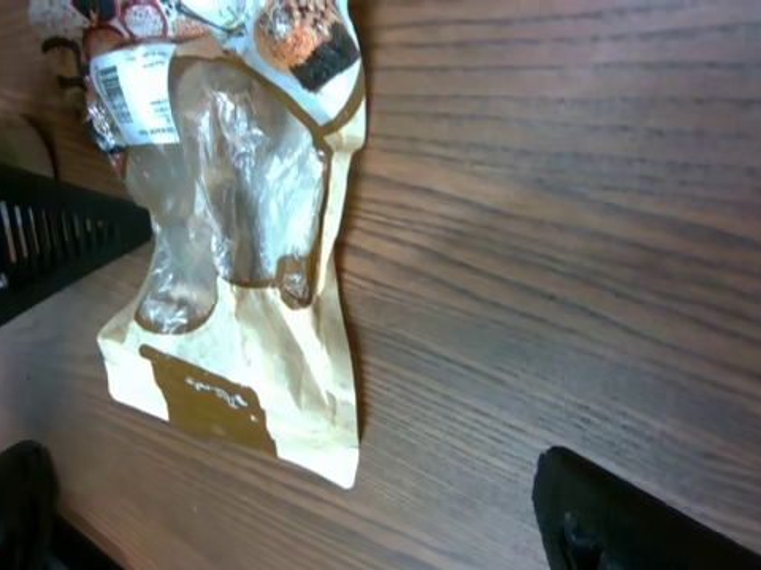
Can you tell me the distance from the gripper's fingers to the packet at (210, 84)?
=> I'd put it at 159mm.
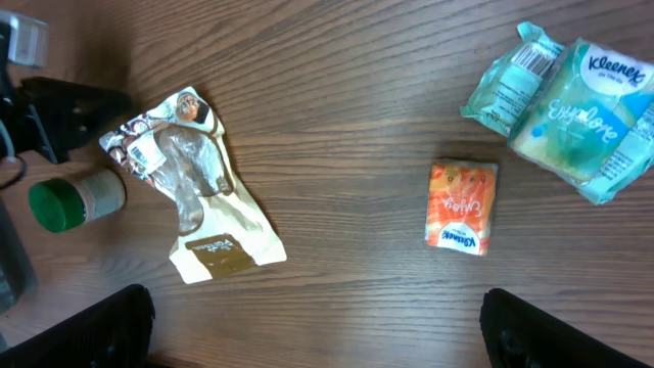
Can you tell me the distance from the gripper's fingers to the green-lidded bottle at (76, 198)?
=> I'd put it at 433mm.
